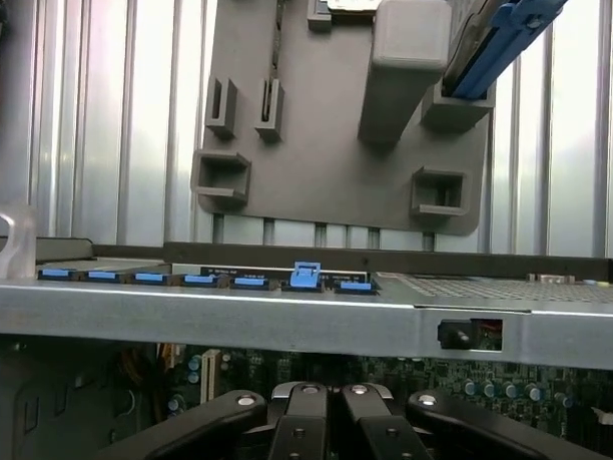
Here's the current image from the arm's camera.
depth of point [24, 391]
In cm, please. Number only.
16.5
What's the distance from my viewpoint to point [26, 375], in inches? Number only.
6.5
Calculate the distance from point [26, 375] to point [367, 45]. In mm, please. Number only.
295
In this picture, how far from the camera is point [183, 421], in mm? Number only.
89
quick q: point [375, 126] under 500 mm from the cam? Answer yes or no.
yes
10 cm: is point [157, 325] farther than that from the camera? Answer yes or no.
yes
